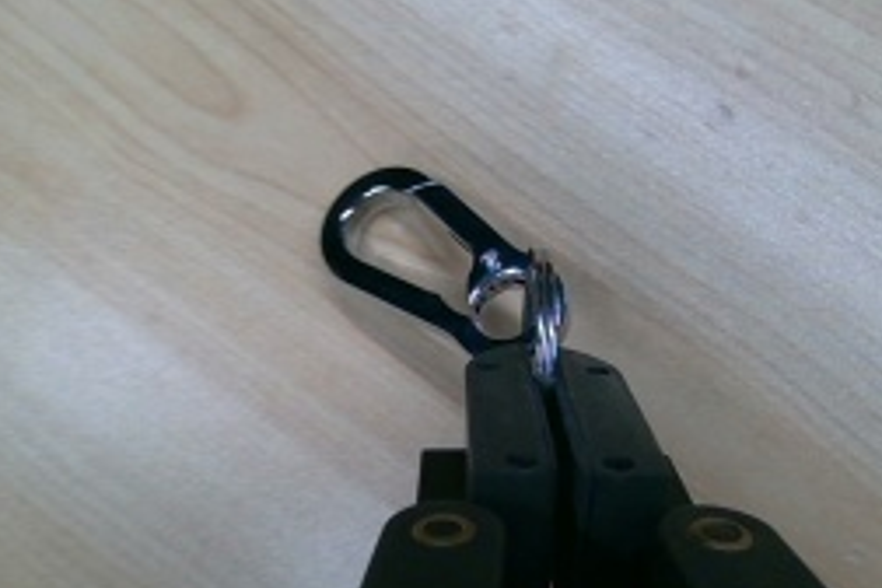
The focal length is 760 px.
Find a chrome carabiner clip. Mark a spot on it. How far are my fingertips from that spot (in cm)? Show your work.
Where the fingertips would meet: at (534, 429), depth ≈ 11.2 cm
Chrome carabiner clip: at (390, 187), depth ≈ 13.6 cm
Forward = object depth - fingertip depth = 13.6 - 11.2 = 2.4 cm
Right of the fingertips ≈ -2.4 cm
Down from the fingertips ≈ -4.2 cm
Distance = √(forward² + right² + down²) = √(2.4² + (-2.4)² + (-4.2)²) = 5.4 cm
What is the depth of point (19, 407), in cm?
14.0
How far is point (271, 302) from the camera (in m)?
0.137
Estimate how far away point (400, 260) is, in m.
0.136
